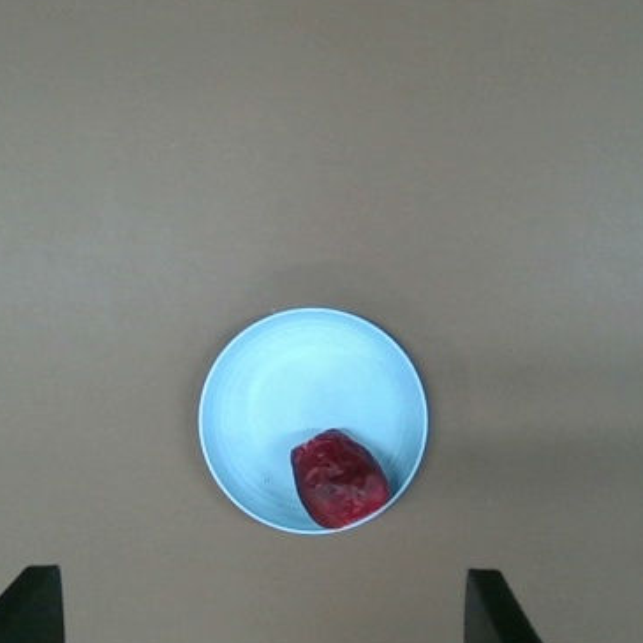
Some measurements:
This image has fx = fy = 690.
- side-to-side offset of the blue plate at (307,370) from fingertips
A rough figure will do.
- 1 cm right
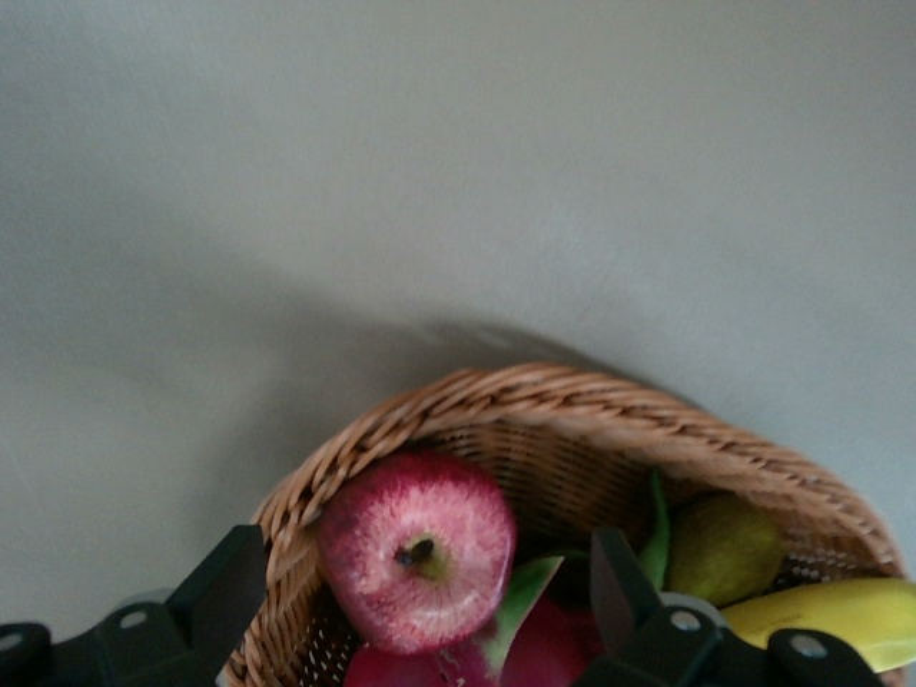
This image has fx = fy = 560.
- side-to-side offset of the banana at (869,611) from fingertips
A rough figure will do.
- 19 cm right
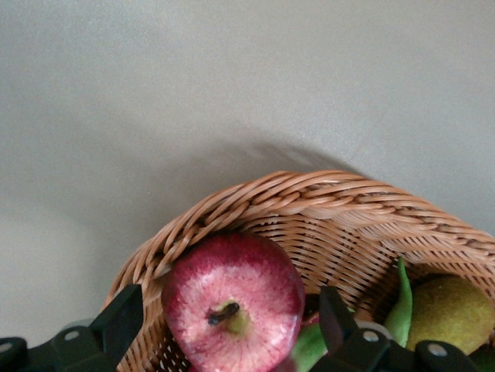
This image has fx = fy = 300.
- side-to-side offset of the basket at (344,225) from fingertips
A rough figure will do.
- 8 cm right
